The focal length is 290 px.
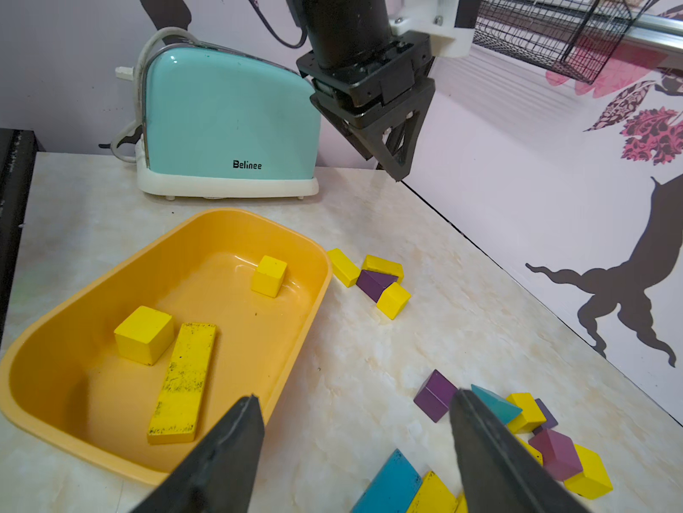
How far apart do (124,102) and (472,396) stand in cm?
61.8

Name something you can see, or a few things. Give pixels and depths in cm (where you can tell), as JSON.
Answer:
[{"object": "long bar", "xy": [183, 381], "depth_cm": 24.1}, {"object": "mint toaster", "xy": [227, 120], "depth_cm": 40.1}, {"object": "orange-yellow tray", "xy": [90, 284]}, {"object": "cube", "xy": [269, 275], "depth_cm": 33.4}]

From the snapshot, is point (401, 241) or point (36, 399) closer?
point (36, 399)

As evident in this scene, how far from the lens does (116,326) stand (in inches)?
10.20

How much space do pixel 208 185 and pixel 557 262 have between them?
0.645 metres

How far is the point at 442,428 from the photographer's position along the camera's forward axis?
29.8cm

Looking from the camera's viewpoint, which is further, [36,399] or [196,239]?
[196,239]

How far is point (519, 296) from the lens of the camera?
53.4 centimetres

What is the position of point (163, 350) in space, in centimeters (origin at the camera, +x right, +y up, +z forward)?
(-15.8, -7.8, 26.7)

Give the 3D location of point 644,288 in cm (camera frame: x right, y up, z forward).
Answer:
(51.5, -5.0, 46.1)

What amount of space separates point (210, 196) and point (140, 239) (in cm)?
10.8

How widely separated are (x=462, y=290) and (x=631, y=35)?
438 millimetres

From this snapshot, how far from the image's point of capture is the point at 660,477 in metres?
0.334

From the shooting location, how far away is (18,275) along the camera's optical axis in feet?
0.938

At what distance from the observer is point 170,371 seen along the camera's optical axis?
0.244 meters

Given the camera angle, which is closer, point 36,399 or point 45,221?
point 36,399

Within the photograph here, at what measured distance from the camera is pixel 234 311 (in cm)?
32.1

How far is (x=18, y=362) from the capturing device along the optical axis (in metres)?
0.184
